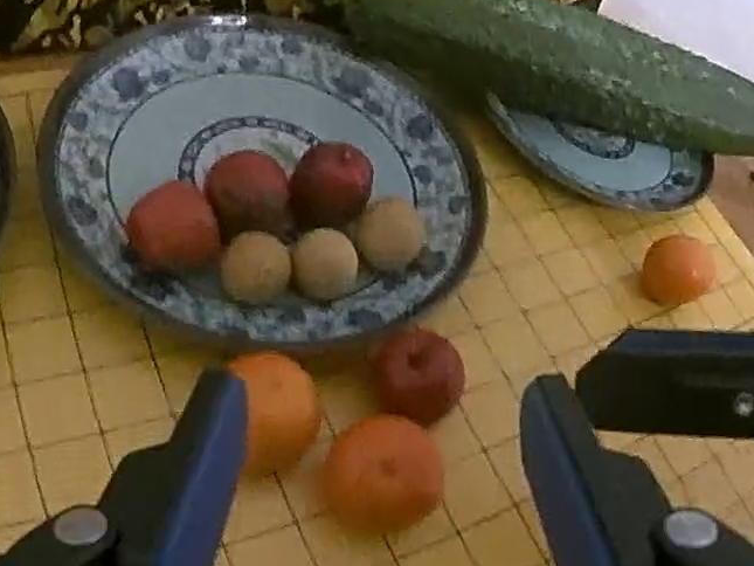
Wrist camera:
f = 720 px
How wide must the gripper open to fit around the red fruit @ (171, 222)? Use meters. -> Approx. 0.028 m
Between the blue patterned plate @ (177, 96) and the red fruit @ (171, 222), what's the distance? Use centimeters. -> Approx. 9.2 cm
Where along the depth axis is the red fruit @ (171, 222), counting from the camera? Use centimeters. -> Approx. 22.3 cm
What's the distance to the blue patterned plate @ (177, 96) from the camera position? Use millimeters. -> Approx. 296 mm
